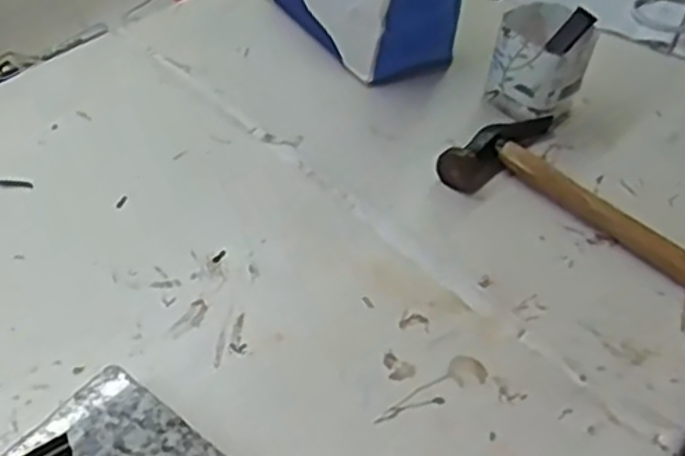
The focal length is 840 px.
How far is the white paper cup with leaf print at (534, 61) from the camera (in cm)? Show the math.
Edges: (540, 1), (540, 117)
Actual size ≈ 10.8 cm
Size in pixels = 117 − 1 = 116 px
Depth = focal length × actual size ÷ size in pixels = 840 × 10.8 ÷ 116 = 78.2 cm
